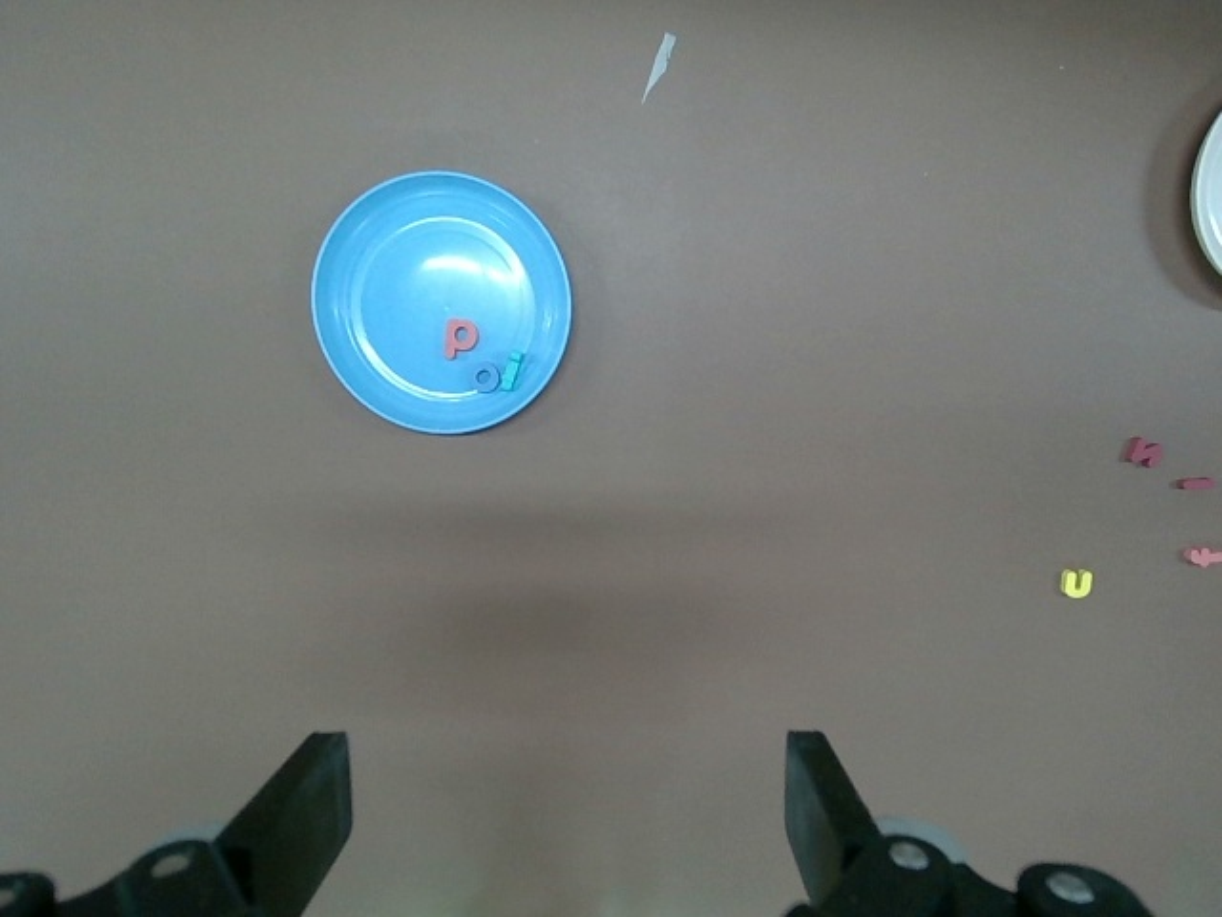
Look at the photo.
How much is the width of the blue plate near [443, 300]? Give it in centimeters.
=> 19.6 cm
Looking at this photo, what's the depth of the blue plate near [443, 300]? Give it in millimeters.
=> 586 mm
